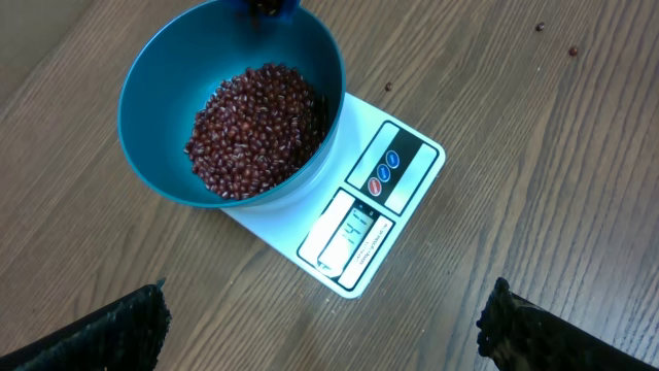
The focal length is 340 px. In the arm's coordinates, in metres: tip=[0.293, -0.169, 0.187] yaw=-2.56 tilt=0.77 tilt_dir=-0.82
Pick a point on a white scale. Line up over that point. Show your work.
White scale: pixel (333, 225)
Spot straight below the gripper: (367, 296)
Error right in the image ≈ -0.026 m
Error up in the image ≈ 0.057 m
Image right, in the arm's axes = (cos(yaw), sin(yaw)) = (cos(-2.56), sin(-2.56)) = (-0.836, -0.549)
Image up, in the arm's axes = (-sin(yaw), cos(yaw)) = (0.549, -0.836)
Move = error right * image right + error up * image up = -0.026 * (-0.836, -0.549) + 0.057 * (0.549, -0.836) = (0.053, -0.033) m
New position = tip + move = (0.293, -0.169) + (0.053, -0.033) = (0.346, -0.202) m
Length of the move = sqrt(0.053^2 + (-0.033)^2) = 0.062 m
Already lined up (within 0.02 m)? 0.062 >= 0.02, so no
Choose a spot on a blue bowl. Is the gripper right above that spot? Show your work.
Blue bowl: pixel (202, 51)
Spot straight below the gripper: (367, 296)
Error right in the image ≈ -0.131 m
Error up in the image ≈ 0.197 m
Image right, in the arm's axes = (cos(yaw), sin(yaw)) = (cos(-2.56), sin(-2.56)) = (-0.836, -0.549)
Image up, in the arm's axes = (-sin(yaw), cos(yaw)) = (0.549, -0.836)
Move = error right * image right + error up * image up = -0.131 * (-0.836, -0.549) + 0.197 * (0.549, -0.836) = (0.218, -0.093) m
New position = tip + move = (0.293, -0.169) + (0.218, -0.093) = (0.511, -0.262) m
Length of the move = sqrt(0.218^2 + (-0.093)^2) = 0.237 m
Lined up (within 0.02 m)? 0.237 >= 0.02, so no
